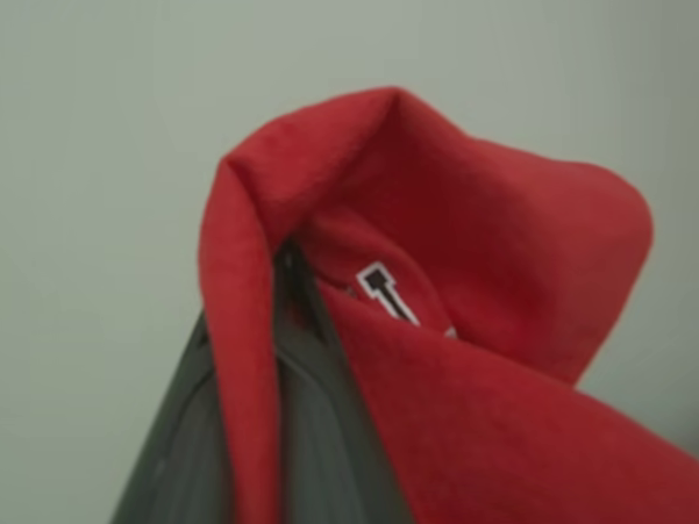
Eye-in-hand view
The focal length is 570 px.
How far is the spot at [27, 45] from where the picture was taken?
Answer: 382 mm
Range to the spot at [27, 235]?
Answer: 397 mm
Camera-to-spot at [20, 267] range?
Answer: 396 mm
Tell me the distance from the viewpoint to the spot at [151, 159].
Answer: 436 mm
From this vantage point, how far off is the spot at [12, 277]?
Answer: 394 mm
Estimate the camera's range to the spot at [97, 463].
Answer: 419 mm
Would you say the spot at [1, 374] sits under 520 mm away from the camera?
Answer: Yep
